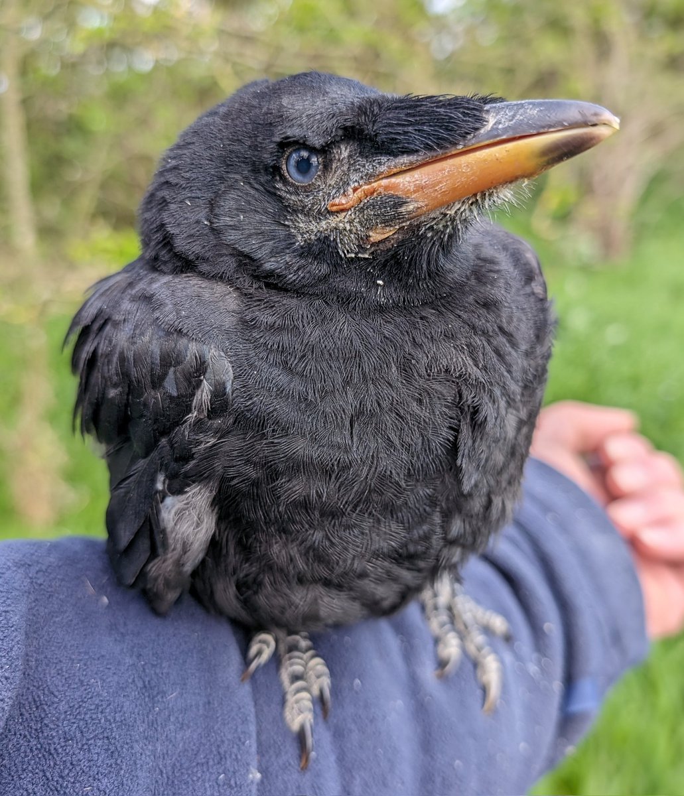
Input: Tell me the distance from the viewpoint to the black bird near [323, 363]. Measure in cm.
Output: ~29.7 cm
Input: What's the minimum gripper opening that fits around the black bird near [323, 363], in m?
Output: ~0.144 m
